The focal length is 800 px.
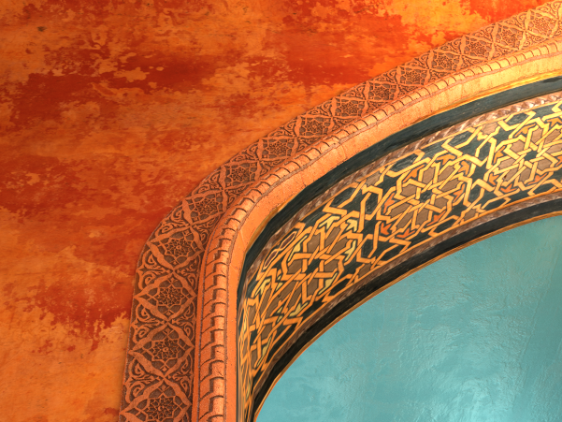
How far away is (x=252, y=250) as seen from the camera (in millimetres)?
3009

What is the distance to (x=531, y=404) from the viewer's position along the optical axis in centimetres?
626

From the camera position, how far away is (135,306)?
2.70 metres

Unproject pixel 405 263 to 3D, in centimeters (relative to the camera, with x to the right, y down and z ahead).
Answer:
(63, 27, 417)

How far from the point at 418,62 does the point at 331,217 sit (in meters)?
0.82

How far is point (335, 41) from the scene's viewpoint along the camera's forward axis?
12.3ft

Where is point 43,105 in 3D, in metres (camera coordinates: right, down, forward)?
(-0.85, -0.39, 3.42)

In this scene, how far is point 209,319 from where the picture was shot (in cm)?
256

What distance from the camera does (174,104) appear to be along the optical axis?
11.3 feet

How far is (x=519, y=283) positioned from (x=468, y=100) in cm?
199

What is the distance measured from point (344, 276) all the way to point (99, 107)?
1.27 m

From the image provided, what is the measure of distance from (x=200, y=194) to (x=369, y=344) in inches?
110

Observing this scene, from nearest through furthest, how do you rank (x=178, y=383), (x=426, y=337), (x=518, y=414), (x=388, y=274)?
(x=178, y=383), (x=388, y=274), (x=426, y=337), (x=518, y=414)

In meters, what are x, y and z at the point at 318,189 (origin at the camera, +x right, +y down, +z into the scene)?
(0.15, -0.09, 3.28)

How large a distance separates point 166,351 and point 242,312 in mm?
489

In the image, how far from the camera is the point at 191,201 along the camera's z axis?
119 inches

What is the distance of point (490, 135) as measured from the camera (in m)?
3.84

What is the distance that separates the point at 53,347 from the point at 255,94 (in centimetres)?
136

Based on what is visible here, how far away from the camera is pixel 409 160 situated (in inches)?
142

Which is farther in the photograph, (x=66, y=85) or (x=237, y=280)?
(x=66, y=85)

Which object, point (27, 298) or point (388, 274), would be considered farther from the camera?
point (388, 274)

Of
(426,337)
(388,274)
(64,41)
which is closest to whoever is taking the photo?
(64,41)

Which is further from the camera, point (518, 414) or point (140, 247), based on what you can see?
point (518, 414)
